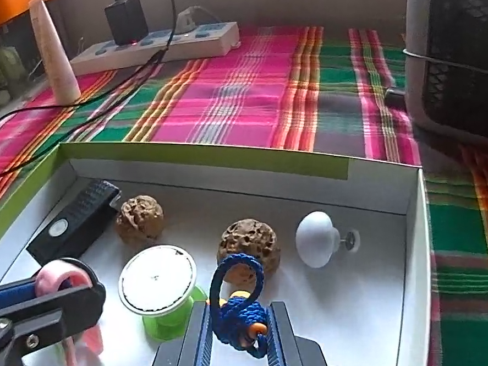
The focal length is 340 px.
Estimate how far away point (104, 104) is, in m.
0.341
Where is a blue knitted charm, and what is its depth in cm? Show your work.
Pixel: (232, 321)
Endpoints: (209, 309), (260, 304)
Span in pixels = √((260 - 209)² + (309 - 304)²) = 51 px
True span ≈ 1.8 cm
Depth = focal length × true span / span in pixels = 340 × 1.8 / 51 = 12.0 cm
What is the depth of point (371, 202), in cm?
17.2
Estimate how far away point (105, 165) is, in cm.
22.5
